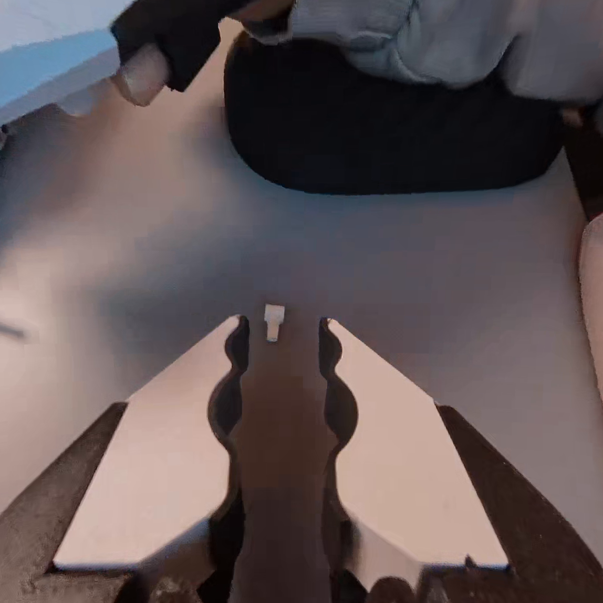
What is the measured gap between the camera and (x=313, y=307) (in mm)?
190

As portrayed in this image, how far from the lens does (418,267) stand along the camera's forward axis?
210 mm

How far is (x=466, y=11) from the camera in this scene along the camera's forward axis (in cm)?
22.0

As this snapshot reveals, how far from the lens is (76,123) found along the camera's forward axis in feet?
0.756

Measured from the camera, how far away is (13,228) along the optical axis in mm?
191

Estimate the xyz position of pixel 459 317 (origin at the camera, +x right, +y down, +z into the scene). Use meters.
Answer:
(0.072, 0.010, 0.197)

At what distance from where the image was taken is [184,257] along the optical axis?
0.195m

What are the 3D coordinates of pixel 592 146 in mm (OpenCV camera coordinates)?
(164, -83, 264)

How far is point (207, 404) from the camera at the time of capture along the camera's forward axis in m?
0.091

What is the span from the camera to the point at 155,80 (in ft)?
0.473

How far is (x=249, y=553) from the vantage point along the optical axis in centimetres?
13.3
